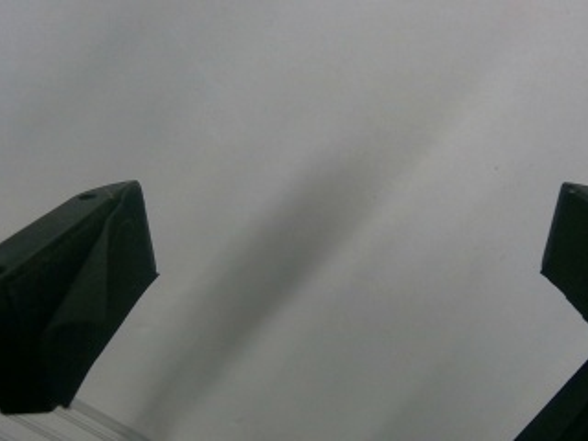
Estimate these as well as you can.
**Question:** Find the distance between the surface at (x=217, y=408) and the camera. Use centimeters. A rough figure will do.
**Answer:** 17

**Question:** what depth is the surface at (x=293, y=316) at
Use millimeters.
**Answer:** 163

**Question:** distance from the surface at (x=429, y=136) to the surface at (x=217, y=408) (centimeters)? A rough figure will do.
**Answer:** 14

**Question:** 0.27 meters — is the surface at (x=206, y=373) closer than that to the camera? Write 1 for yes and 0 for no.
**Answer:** 1

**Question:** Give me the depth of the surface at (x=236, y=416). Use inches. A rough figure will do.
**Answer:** 7

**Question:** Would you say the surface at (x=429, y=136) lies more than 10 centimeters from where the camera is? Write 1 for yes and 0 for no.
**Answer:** 1

